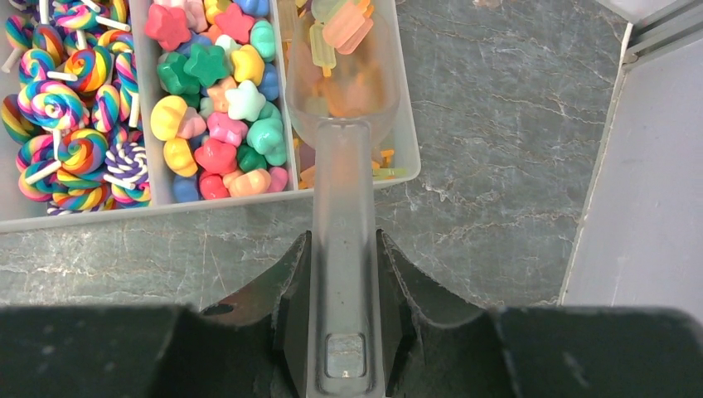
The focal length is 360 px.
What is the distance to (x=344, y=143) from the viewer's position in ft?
0.49

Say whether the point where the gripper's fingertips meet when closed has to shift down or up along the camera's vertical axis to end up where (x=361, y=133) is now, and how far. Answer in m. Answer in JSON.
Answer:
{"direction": "up", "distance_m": 0.045}

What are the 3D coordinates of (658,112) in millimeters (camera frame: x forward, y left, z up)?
(315, -274, 78)

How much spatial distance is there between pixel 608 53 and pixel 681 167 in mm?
118

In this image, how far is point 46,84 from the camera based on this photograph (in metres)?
0.17

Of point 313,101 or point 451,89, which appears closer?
point 313,101

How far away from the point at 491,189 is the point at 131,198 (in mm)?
248

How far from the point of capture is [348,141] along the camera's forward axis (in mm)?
150

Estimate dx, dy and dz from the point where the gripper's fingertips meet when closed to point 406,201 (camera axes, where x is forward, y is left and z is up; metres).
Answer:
(0.116, -0.044, 0.016)

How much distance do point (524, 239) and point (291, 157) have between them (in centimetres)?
20.0

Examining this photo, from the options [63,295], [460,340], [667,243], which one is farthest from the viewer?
[667,243]

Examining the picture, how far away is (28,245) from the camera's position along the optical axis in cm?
20.9

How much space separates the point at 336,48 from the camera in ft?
0.51

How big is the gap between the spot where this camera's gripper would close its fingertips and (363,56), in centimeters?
8.2

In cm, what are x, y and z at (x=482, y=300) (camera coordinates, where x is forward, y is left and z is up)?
(27.4, -10.2, -7.7)

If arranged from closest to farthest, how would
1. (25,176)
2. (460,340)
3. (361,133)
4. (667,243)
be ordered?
(460,340) → (361,133) → (25,176) → (667,243)

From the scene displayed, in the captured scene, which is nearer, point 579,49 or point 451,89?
point 451,89

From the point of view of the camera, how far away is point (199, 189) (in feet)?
0.70

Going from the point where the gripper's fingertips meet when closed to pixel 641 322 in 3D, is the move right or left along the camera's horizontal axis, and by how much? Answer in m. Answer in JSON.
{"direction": "right", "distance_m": 0.029}

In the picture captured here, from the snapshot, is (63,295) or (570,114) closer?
(63,295)

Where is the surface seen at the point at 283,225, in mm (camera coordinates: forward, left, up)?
(244, 45, -17)

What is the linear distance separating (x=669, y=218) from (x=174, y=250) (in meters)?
0.37

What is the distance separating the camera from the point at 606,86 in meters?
0.32

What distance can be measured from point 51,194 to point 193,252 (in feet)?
0.26

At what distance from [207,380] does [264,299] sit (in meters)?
0.04

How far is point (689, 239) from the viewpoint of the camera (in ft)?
0.86

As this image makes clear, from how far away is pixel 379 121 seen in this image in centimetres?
15.9
